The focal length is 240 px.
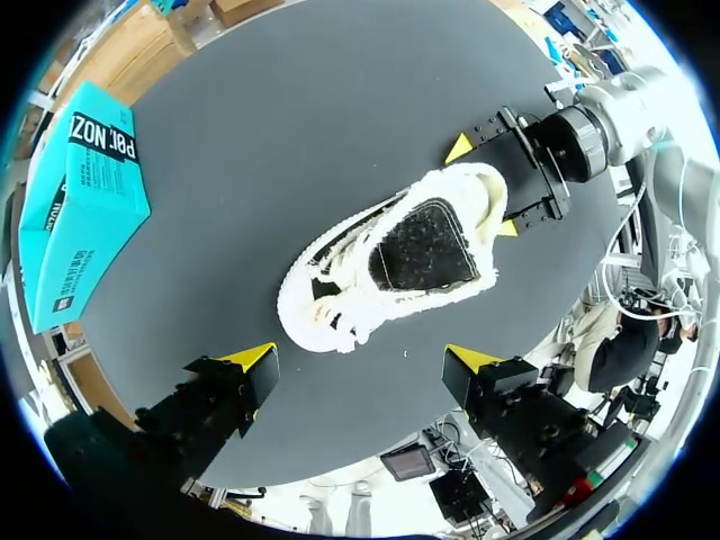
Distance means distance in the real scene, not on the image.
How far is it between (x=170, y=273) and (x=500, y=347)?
0.443 meters

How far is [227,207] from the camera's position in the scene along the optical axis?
0.742ft

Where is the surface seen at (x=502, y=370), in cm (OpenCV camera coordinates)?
(4.9, 3.7, 6.7)

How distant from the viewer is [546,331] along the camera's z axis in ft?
0.939

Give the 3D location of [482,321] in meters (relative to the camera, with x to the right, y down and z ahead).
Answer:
(0.151, 0.071, 0.268)

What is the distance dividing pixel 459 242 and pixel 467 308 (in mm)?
158

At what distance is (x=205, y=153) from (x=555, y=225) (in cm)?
49.1

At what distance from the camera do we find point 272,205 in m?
0.232

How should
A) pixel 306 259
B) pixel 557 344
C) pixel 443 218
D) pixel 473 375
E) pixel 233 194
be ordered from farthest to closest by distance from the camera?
pixel 557 344 > pixel 233 194 > pixel 306 259 > pixel 443 218 > pixel 473 375

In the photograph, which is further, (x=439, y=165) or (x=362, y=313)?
(x=439, y=165)

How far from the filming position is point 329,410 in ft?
0.844

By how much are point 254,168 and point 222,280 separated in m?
0.129

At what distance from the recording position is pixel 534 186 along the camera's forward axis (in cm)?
26.2

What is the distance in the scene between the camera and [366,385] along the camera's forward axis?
259 mm

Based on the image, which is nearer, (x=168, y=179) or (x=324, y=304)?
(x=324, y=304)

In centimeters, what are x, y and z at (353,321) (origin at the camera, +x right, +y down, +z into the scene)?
(-0.6, 4.2, 17.3)

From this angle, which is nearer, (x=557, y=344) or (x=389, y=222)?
(x=389, y=222)

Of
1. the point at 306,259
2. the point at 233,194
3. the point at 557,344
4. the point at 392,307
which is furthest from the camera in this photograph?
the point at 557,344

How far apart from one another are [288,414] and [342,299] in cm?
20.6

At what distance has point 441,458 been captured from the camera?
2.740 ft

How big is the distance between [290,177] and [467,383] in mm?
237

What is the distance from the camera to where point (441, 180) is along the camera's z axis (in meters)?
0.142

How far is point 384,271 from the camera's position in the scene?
164 mm
